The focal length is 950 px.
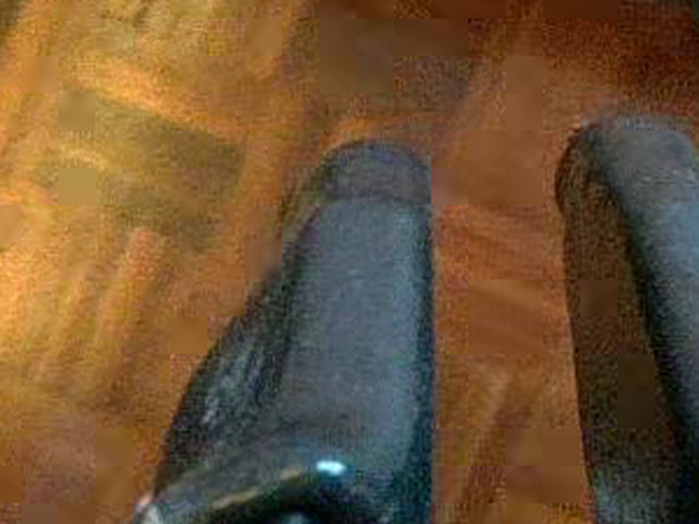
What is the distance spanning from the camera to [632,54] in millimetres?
648

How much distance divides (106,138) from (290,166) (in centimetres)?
12.8

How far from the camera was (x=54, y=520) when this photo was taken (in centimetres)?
67.9

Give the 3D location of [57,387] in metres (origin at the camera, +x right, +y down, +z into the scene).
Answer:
(-0.201, 0.087, 0.677)

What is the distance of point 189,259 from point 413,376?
2.029 ft

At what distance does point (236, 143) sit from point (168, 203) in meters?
0.063

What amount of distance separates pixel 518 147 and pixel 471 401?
0.188 meters

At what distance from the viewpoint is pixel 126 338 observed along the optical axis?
674mm

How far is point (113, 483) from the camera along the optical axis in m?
0.678

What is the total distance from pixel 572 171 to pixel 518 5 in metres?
0.593

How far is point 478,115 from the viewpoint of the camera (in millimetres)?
656

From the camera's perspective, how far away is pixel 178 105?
2.174 feet

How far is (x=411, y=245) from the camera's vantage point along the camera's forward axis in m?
0.068

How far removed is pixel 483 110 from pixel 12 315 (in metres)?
0.358

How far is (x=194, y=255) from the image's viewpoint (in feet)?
2.191

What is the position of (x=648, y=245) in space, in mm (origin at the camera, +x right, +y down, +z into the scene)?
(22, -1, 67)

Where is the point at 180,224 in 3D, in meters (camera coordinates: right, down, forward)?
(-0.116, -0.027, 0.667)

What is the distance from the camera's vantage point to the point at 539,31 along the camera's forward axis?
0.649m
